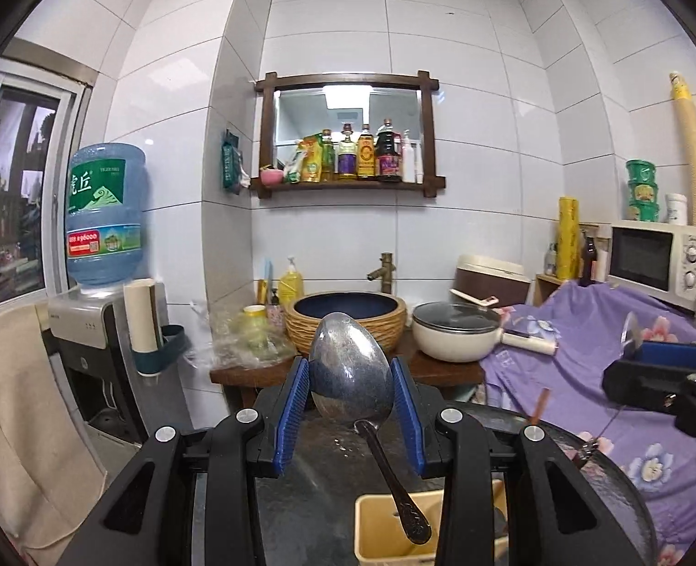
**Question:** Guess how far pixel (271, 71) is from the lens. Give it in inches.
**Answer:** 38.8 inches

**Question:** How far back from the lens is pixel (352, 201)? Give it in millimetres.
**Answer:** 1094 millimetres

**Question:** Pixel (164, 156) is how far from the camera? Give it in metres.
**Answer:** 0.671 metres

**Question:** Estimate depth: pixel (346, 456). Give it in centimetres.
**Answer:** 43.0 centimetres

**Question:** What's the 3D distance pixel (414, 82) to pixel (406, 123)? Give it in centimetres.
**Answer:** 20.5 centimetres

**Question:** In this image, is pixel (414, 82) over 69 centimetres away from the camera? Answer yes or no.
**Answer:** Yes

